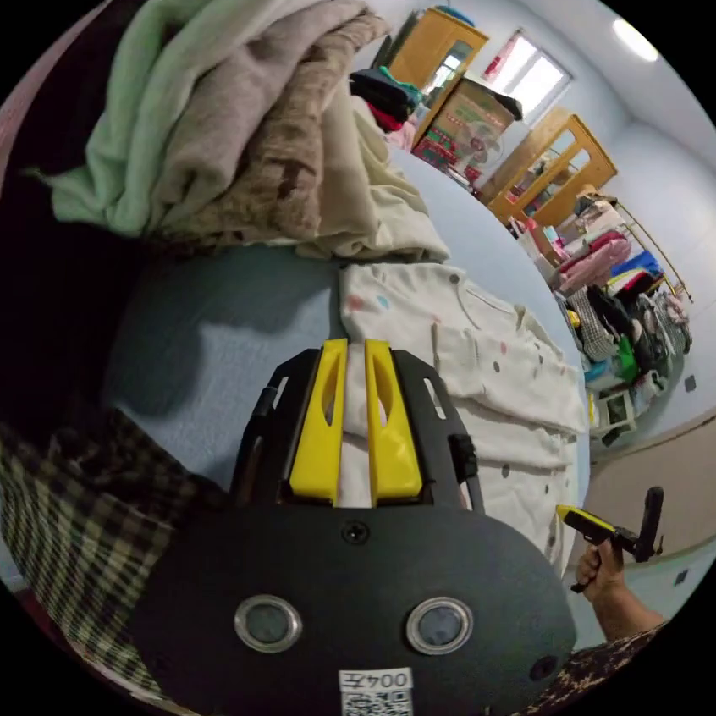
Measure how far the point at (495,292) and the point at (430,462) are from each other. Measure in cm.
51.7 cm
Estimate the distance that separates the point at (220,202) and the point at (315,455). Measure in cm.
14.6 cm
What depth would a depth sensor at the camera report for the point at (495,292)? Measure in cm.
46.6 cm
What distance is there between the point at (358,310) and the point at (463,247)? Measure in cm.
38.1 cm
